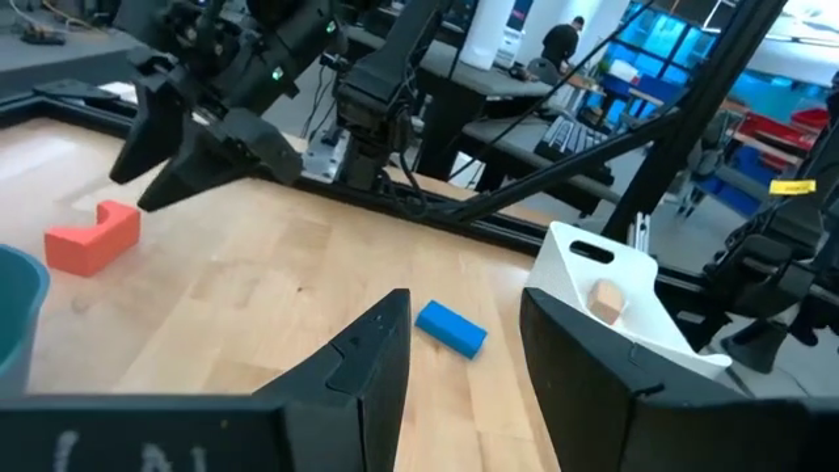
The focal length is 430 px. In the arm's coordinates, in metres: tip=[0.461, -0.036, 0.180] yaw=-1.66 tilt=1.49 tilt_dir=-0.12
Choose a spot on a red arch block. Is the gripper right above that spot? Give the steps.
Red arch block: pixel (83, 248)
Going straight down, the gripper lands: below the image
Gap right in the image: about -0.216 m
Gap up in the image: about 0.173 m
Image right, in the arm's axes = (cos(yaw), sin(yaw)) = (cos(-1.66), sin(-1.66)) = (-0.089, -0.996)
Image up, in the arm's axes = (-sin(yaw), cos(yaw)) = (0.996, -0.089)
Move = gap right * image right + gap up * image up = -0.216 * (-0.089, -0.996) + 0.173 * (0.996, -0.089) = (0.192, 0.200) m
Goal = tip + move = (0.461, -0.036) + (0.192, 0.200) = (0.653, 0.164) m
Distance to move = sqrt(0.192^2 + 0.200^2) = 0.277 m
Lined up (within 0.02 m)? 0.277 >= 0.02, so no
